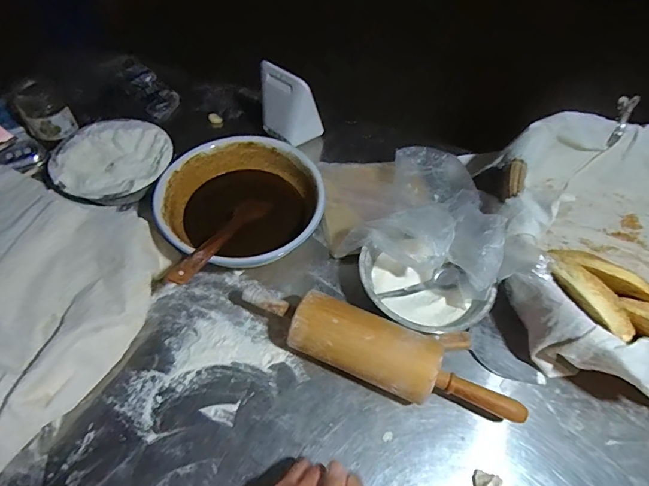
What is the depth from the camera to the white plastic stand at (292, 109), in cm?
76.8
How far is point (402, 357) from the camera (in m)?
0.50
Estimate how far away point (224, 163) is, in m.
0.62
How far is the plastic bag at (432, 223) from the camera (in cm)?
63.7
